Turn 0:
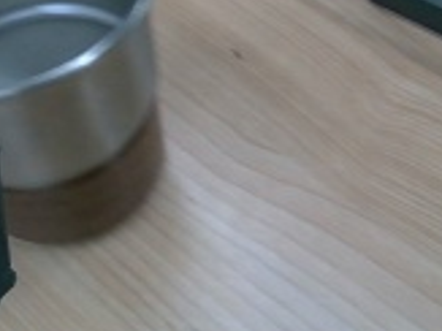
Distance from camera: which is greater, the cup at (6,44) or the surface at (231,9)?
the surface at (231,9)

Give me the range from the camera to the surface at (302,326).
18.0 cm

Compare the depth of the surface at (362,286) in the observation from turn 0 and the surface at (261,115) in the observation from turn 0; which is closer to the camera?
the surface at (362,286) in the observation from turn 0

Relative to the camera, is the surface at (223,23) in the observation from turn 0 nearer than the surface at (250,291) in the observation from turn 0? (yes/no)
no

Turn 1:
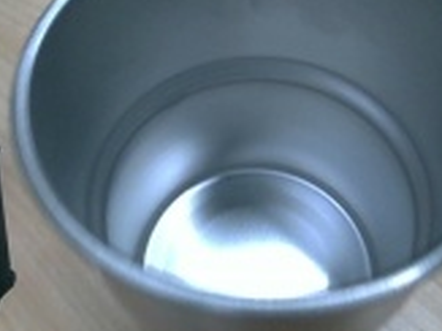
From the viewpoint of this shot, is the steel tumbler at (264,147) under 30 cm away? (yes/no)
yes

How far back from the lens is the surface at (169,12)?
12.1 cm

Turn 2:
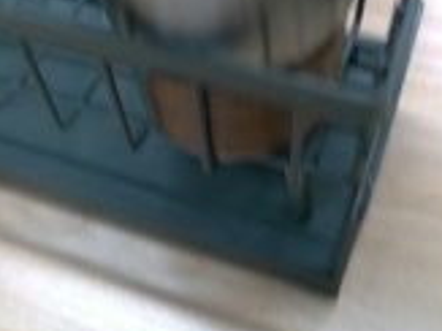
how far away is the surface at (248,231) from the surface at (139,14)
9.5 cm

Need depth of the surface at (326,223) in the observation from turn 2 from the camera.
20.3 cm

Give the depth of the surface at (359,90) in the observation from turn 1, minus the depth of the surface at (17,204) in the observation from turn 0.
-3.8 cm

